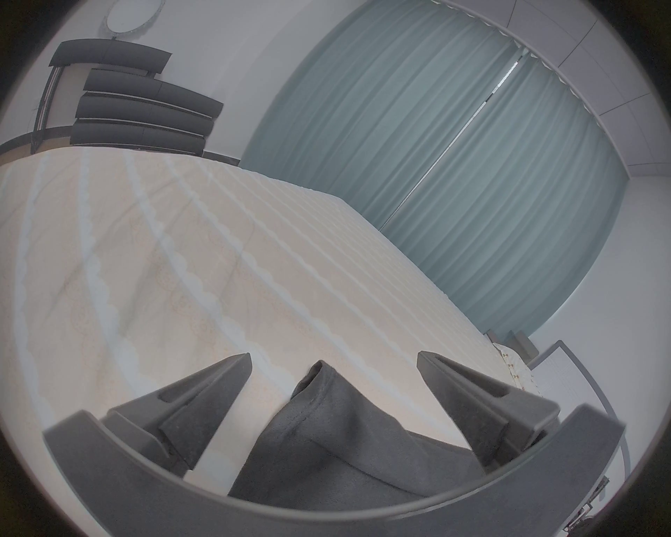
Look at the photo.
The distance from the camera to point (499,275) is 1.122 m.
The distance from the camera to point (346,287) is 0.302 m.
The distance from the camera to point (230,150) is 1.526 m.
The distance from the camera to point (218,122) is 1.211 m.
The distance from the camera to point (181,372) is 0.083 m.
